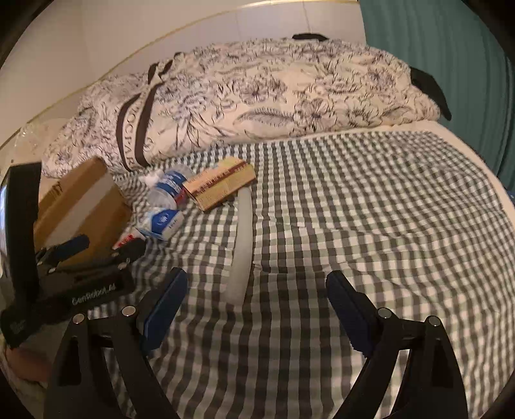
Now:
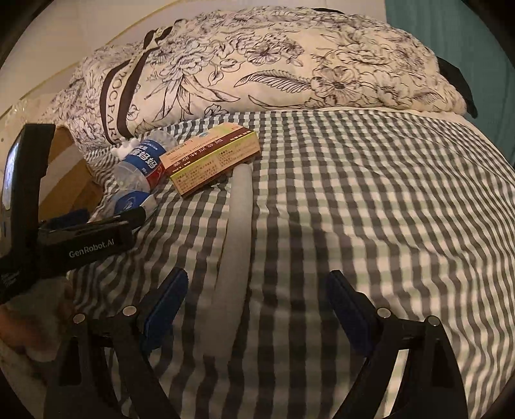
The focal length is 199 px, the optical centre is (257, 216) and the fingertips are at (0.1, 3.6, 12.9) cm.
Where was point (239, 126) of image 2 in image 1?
[240, 160]
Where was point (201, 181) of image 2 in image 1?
[217, 201]
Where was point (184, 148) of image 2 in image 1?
[202, 178]
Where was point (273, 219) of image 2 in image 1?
[266, 222]
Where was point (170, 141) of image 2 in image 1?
[188, 171]
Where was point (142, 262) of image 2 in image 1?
[179, 255]
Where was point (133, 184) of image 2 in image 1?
[165, 204]
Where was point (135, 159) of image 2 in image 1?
[164, 186]
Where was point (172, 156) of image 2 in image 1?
[194, 184]
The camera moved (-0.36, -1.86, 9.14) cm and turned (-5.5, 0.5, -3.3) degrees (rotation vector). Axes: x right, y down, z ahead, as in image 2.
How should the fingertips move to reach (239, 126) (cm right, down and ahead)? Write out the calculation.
Match in image 1: (240, 160)
Lens distortion: too large to triangulate
Depth by eye ≈ 21.6 cm
Right of the camera ≈ -2.1 cm
Down from the camera ≈ -10.5 cm
From the fingertips = (right, down, depth) - fingertips = (-2.1, -10.5, 21.6) - (0.1, 3.6, 12.9) = (-2.2, -14.1, 8.7) cm
Would closing now pinch that exact spot? no
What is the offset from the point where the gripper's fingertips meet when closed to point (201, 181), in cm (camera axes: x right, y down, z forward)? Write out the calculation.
Match in image 1: (217, 201)
Lens distortion: small
Without the rotation = (217, 201) rotated by (5.5, -0.5, 3.3) degrees = (216, 179)
Disparity in x = 216 - 201 = 15 px
Pixels from centre = 216 - 257 = -41 px
Depth = (focal length × move right - pixels from centre × move ahead) / disparity = (199 × (-0.36) - (-41) × 9.14) / 15 = (-71.64 - (-374.74)) / 15 = 303.1 / 15 = 20.2 cm
Right of the camera ≈ -5.9 cm
Down from the camera ≈ -3.6 cm
From the fingertips = (right, down, depth) - fingertips = (-5.9, -3.6, 20.2) - (0.1, 3.6, 12.9) = (-6.0, -7.2, 7.3) cm
Would closing now pinch that exact spot? no
